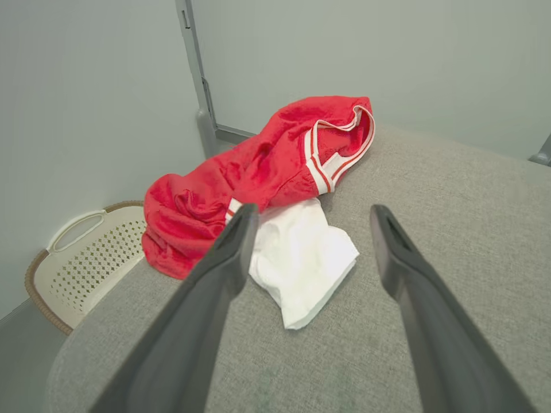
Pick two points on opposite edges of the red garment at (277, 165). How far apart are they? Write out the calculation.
True span ~ 30.0 cm
Opposite edges: (142, 245), (371, 111)
Span in the image = sqrt((371 - 142)**2 + (245 - 111)**2) = 265 px
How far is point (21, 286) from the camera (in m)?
0.519
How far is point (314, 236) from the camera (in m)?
0.233
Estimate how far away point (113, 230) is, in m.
0.645
